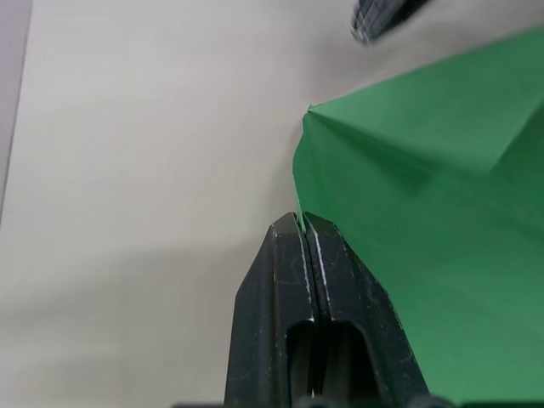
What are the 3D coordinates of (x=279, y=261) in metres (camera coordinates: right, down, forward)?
(0.001, 0.012, 0.068)

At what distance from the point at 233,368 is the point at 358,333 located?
0.022 meters

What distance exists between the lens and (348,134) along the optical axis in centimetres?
12.3

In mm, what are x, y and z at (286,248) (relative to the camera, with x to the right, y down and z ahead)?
(3, 10, 71)

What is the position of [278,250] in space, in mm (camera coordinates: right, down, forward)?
(1, 10, 70)

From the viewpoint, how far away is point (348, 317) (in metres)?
0.060

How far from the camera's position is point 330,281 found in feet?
0.214

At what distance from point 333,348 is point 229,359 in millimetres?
20

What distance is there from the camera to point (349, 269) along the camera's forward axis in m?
0.068

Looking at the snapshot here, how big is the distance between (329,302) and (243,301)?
0.016 meters

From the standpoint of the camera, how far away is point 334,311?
0.061 meters

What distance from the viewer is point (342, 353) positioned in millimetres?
61

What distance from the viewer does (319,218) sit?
0.085 m

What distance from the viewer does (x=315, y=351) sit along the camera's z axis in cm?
6.2

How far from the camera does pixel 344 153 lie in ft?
0.406
